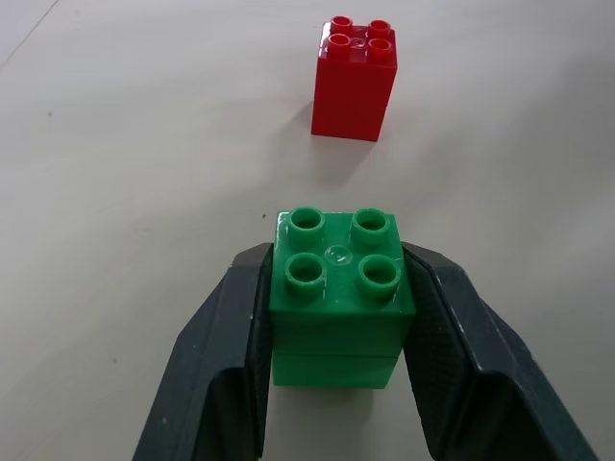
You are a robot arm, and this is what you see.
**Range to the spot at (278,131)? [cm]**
18 centimetres, roughly.

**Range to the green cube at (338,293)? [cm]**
8 centimetres, roughly.

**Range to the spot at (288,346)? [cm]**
9 centimetres, roughly.

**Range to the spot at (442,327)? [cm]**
7 centimetres, roughly.

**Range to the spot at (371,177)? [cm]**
17 centimetres, roughly.

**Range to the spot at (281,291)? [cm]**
8 centimetres, roughly.

